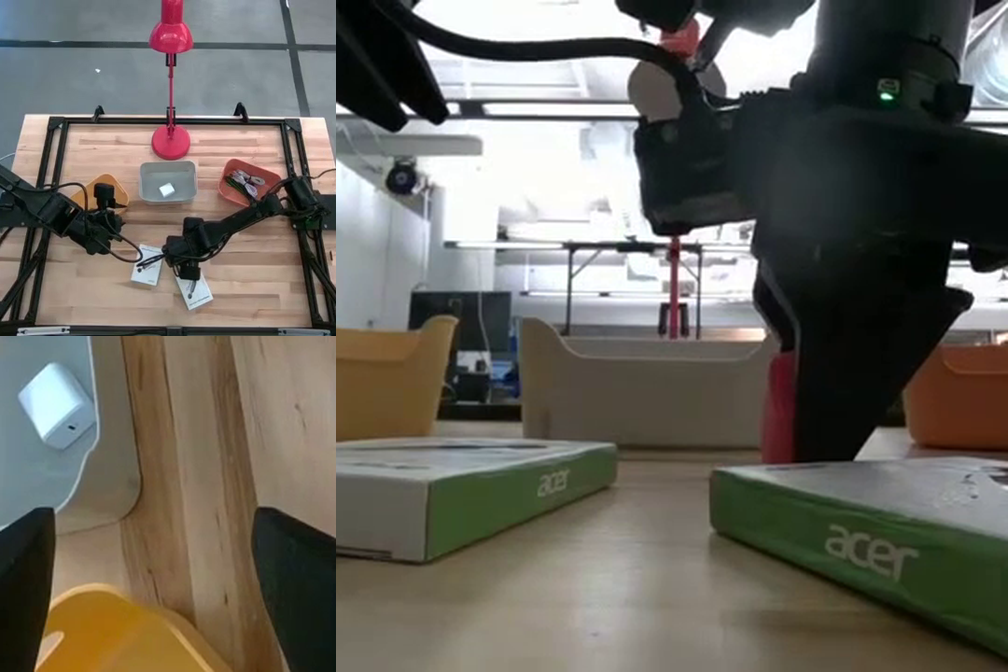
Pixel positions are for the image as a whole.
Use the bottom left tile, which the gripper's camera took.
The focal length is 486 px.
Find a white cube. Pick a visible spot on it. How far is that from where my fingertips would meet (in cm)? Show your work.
Where the fingertips would meet: at (164, 533), depth ≈ 11.0 cm
White cube: at (54, 406), depth ≈ 32.6 cm
Ahead = object depth − fingertip depth = 32.6 − 11.0 = 21.6 cm
Right of the fingertips ≈ -5.4 cm
Down from the fingertips ≈ -4.8 cm
Straight-line distance = √(ahead² + right² + down²) = √(21.6² + (-5.4)² + (-4.8)²) = 22.8 cm
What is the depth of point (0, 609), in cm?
7.1
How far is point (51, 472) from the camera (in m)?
0.349
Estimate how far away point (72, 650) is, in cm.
26.1
